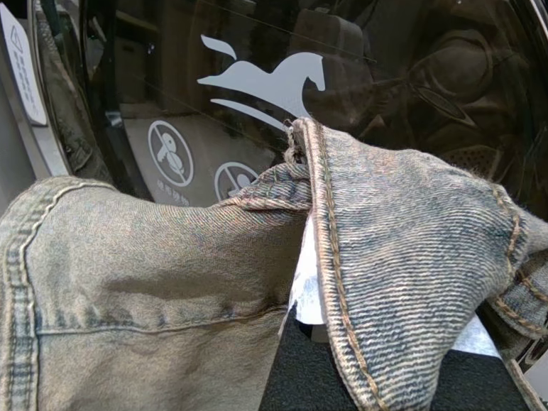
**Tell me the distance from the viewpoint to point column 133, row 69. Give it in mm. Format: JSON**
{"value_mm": 340}

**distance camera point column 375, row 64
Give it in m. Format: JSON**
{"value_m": 0.227}

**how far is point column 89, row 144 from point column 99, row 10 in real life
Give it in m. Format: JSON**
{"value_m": 0.128}

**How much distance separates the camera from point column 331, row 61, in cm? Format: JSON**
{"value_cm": 24.2}

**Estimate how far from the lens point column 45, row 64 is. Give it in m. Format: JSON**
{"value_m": 0.388}

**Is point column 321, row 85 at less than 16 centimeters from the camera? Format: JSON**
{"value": false}

